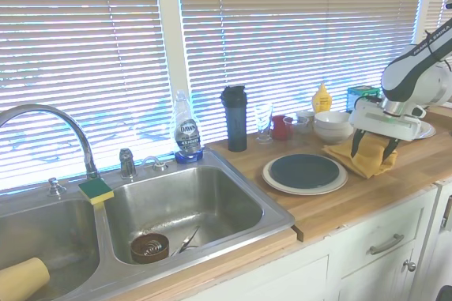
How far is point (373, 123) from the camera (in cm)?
90.2
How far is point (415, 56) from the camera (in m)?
0.68
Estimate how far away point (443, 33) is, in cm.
63.3
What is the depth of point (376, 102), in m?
0.89
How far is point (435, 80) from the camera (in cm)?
71.9
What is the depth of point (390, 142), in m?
0.94
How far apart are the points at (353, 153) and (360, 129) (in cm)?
8.5
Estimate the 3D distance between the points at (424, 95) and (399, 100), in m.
0.06
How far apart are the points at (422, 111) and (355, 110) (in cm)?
17.5
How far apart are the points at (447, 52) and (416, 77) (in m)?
0.07
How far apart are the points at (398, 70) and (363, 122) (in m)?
0.21
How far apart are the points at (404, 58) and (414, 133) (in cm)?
28.0
